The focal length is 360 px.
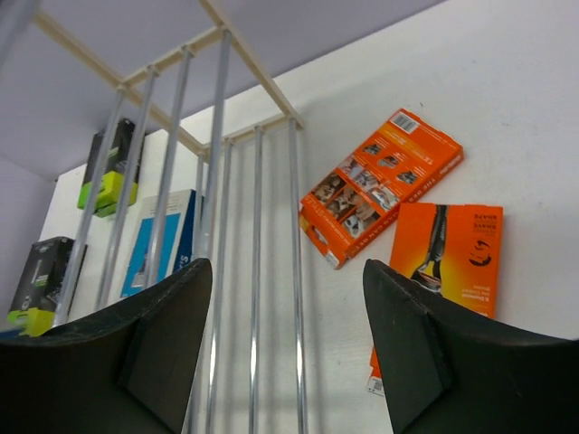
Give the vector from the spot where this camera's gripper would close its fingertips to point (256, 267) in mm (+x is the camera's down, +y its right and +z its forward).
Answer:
(49, -38, 322)

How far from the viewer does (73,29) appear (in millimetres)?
547

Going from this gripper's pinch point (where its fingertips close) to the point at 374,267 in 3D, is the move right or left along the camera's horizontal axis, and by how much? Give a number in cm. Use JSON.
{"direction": "right", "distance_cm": 3.5}

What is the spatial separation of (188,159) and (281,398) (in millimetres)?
437

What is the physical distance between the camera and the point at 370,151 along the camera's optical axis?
43.8 centimetres

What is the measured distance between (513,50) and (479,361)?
49.4 cm

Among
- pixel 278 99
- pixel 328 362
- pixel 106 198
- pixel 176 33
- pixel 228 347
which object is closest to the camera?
pixel 328 362

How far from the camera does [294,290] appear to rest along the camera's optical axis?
431 mm

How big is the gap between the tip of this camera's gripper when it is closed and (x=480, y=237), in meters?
0.266

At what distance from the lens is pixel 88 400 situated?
0.061 m

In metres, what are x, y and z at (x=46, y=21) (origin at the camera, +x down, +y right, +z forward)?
(-0.212, -0.262, 0.384)

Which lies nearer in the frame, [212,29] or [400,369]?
[400,369]

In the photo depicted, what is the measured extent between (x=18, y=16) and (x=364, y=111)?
0.404 m

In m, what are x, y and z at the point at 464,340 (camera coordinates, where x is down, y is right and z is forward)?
(0.023, 0.033, 0.065)

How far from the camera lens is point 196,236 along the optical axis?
53.9 cm

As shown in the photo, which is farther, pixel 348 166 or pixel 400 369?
pixel 348 166

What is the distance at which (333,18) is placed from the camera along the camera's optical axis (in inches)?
21.21

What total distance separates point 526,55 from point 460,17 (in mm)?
118

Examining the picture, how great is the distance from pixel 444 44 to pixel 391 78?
0.080 m

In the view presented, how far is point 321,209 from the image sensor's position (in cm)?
43.8

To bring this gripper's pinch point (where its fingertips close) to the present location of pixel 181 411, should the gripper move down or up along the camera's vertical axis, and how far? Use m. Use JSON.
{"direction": "down", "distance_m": 0.042}

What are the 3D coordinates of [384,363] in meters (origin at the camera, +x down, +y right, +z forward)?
(0.049, 0.032, 0.118)

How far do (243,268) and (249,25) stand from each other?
0.372 m

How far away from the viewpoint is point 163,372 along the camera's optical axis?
0.093 meters

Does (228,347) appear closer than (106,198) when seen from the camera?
Yes

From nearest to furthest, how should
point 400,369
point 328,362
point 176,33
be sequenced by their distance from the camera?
point 400,369 < point 328,362 < point 176,33

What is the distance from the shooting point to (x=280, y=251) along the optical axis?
1.546ft
